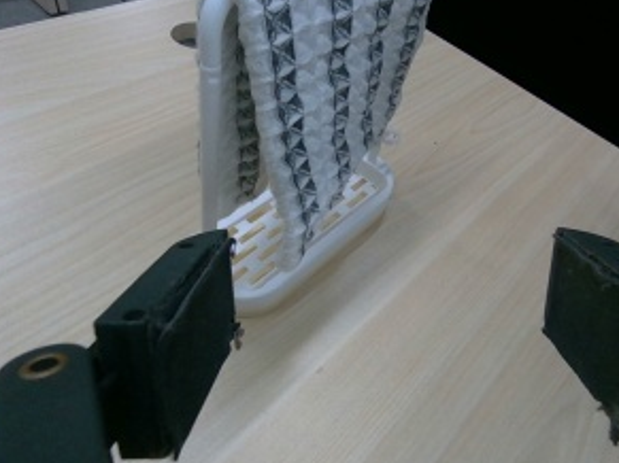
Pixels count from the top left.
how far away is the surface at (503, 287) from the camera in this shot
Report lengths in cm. Somewhere near 32.4 cm.
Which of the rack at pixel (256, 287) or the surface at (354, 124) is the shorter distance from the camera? The surface at (354, 124).
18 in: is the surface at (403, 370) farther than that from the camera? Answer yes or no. no
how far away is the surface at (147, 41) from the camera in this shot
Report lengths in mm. Approximately 446 mm.
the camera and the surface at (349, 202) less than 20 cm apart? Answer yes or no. no
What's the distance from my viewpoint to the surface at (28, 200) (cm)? Looks like 31.4 cm.
